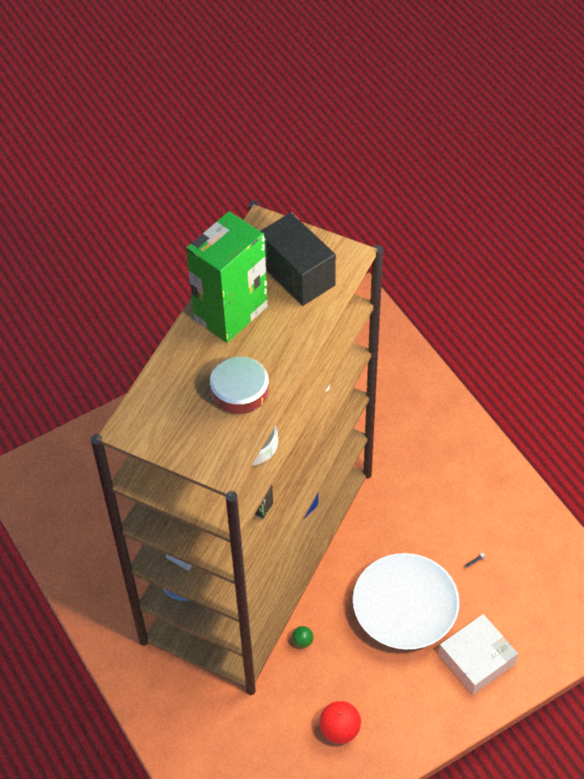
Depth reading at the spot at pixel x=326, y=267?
2.22m
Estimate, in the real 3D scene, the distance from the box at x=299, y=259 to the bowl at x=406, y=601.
0.80m
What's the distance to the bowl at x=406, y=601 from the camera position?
2.71m
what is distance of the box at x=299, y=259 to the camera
2.21m
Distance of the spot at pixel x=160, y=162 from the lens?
4.24m
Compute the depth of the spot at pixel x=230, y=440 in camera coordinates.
2.12m
